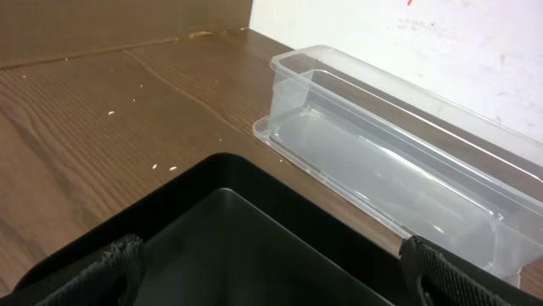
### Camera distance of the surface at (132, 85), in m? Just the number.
0.399

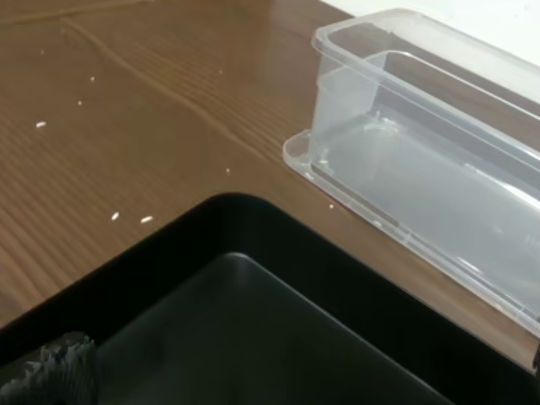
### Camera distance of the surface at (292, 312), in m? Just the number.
0.261

